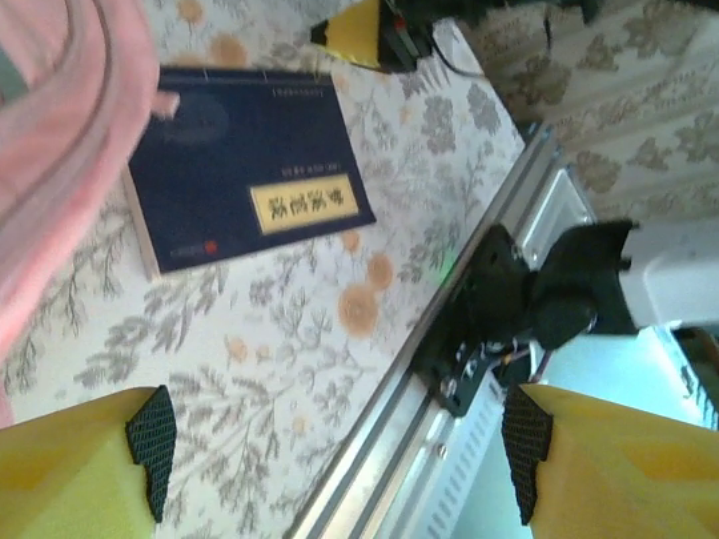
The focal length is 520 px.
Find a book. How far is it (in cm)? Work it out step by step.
Location: (252, 172)
Opposite edges: (216, 70), (261, 249)
Apparent size = √((261 - 216)² + (249 - 70)²) = 185 px
Real size ≈ 12.8 cm
Depth = focal length · real size / apparent size = 520 · 12.8 / 185 = 36.0 cm
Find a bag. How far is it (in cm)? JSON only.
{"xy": [29, 67], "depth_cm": 17.2}
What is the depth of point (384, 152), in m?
0.455
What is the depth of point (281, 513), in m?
0.319
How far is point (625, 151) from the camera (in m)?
0.637
